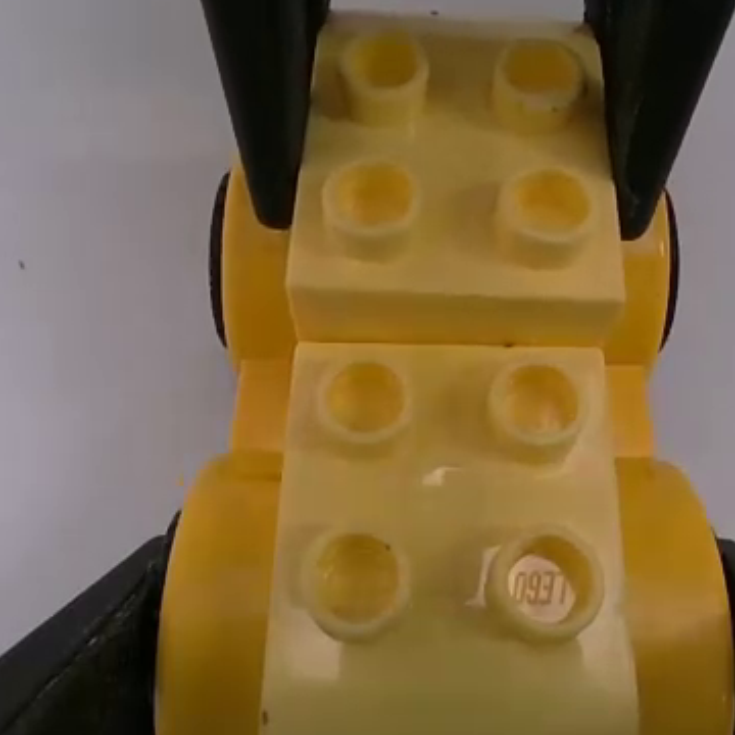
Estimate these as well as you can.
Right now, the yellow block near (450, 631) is 2.8 centimetres from the gripper tips.
